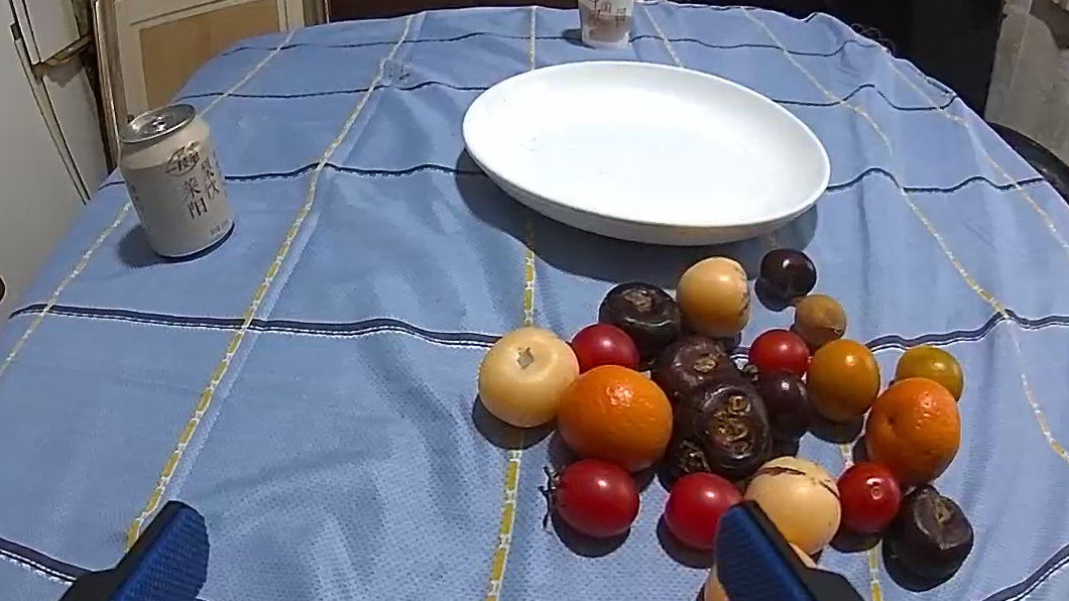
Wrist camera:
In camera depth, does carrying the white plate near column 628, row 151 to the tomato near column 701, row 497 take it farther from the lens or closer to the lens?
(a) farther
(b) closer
b
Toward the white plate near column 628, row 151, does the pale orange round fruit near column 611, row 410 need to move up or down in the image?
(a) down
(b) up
b
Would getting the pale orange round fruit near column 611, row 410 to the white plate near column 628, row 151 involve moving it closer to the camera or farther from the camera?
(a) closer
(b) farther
b
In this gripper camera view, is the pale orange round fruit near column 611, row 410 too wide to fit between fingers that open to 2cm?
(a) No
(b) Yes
b
